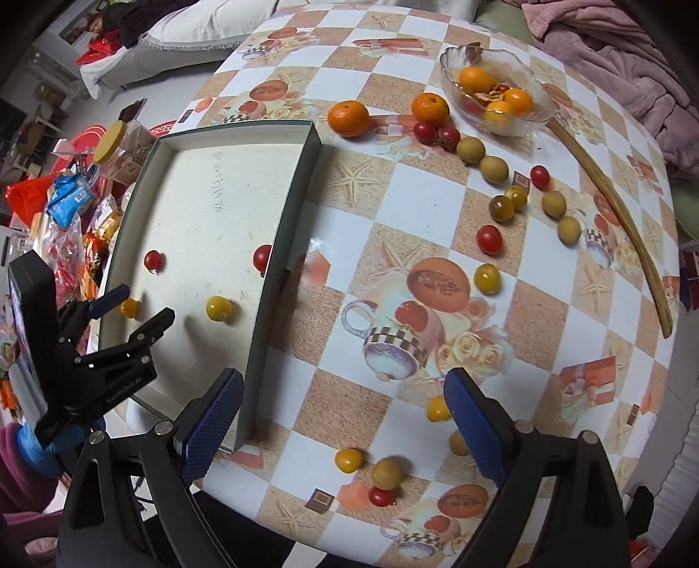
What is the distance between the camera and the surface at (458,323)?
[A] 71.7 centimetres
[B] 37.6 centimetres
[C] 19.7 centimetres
[C]
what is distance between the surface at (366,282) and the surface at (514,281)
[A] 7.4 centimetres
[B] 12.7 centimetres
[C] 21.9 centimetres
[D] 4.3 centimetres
[B]
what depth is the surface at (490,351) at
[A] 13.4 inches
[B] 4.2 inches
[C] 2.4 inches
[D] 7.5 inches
[D]
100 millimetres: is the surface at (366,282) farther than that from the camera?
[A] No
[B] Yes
[B]
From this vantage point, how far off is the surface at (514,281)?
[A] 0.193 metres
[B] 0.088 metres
[A]
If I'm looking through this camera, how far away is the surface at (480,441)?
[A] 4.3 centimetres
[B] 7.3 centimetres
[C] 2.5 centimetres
[B]
